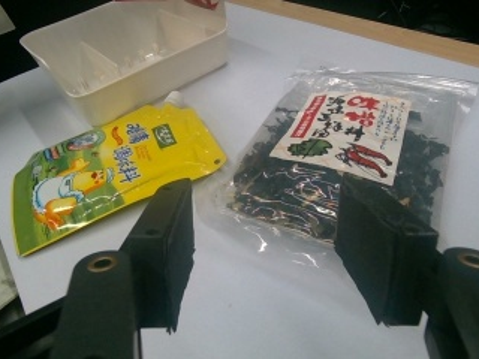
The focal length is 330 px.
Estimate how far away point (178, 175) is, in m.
0.302
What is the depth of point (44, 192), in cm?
30.2
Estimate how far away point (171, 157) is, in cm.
32.2
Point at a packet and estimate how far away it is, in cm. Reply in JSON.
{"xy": [92, 175], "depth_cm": 30.7}
